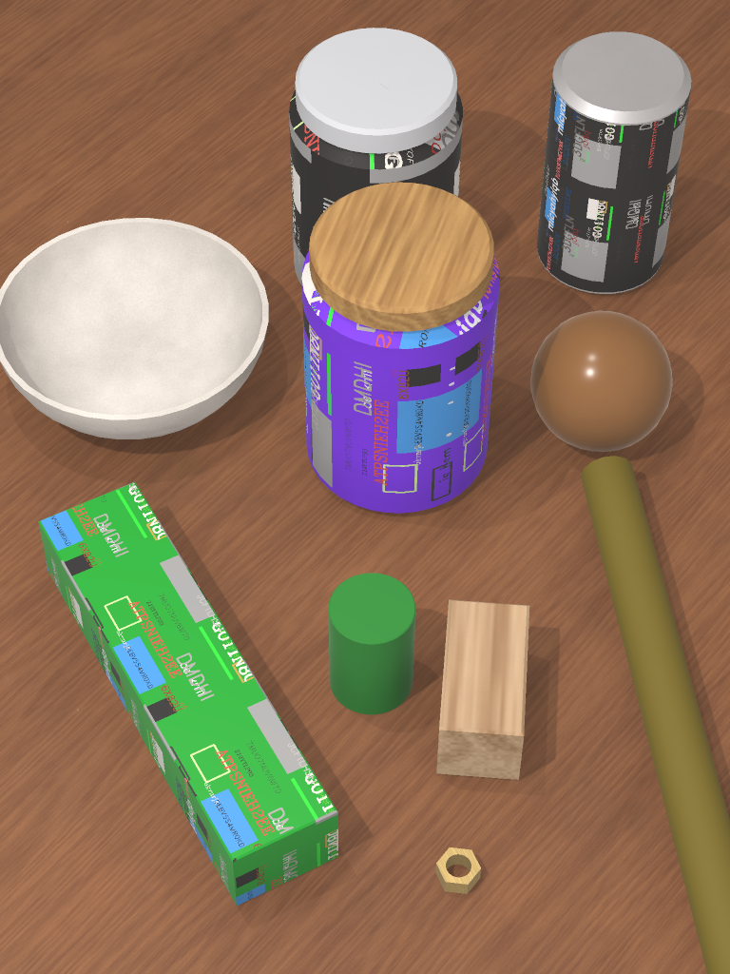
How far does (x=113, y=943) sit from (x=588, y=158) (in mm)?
429

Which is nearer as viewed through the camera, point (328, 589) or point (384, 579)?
point (384, 579)

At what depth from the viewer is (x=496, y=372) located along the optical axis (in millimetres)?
1043

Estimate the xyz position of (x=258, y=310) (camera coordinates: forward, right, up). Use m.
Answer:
(1.019, -0.052, 0.085)

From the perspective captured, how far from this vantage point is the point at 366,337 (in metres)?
0.893

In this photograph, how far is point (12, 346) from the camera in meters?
1.015

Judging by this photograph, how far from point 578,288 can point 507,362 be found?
6.0 centimetres

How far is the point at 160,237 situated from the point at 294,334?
0.082 meters

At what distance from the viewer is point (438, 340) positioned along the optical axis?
0.894 meters

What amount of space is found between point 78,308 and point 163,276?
0.149 ft

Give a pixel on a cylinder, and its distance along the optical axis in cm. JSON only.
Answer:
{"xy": [372, 643], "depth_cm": 87.5}

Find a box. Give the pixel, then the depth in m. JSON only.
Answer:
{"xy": [190, 694], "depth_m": 0.878}

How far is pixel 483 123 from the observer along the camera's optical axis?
1.159m

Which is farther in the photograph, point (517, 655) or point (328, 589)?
point (328, 589)

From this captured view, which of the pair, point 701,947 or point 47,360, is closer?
point 701,947

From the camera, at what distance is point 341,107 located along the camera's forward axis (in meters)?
0.976

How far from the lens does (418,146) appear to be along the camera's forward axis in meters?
0.982

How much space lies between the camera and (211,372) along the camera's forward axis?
1035 millimetres

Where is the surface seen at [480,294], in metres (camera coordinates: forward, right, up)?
(0.898, 0.049, 0.082)
